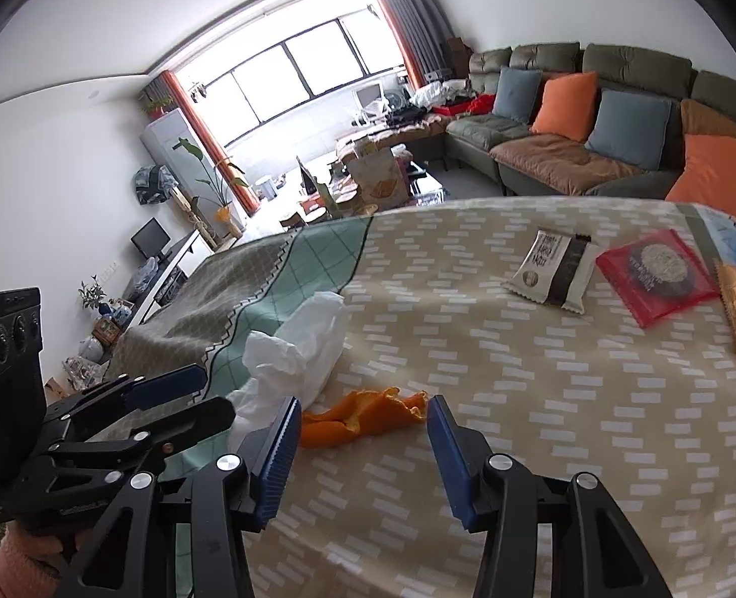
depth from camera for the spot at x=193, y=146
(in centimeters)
253.2
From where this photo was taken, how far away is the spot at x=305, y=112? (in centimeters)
392.5
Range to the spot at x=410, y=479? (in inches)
4.3
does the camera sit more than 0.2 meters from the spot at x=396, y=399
No
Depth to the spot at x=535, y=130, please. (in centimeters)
127.9
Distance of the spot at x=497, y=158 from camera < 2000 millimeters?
Yes
